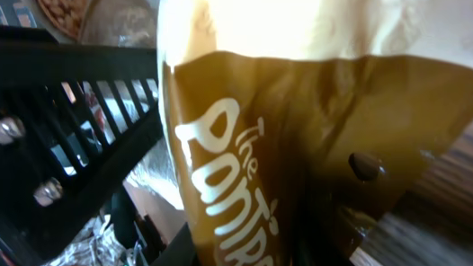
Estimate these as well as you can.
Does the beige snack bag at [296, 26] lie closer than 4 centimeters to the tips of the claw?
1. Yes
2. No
2.
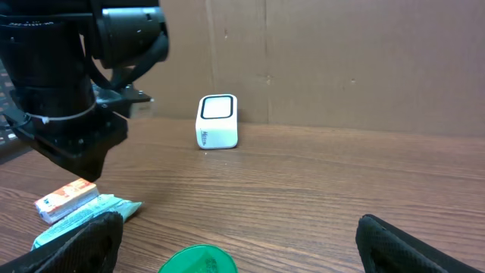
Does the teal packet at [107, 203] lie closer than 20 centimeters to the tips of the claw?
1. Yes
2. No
2.
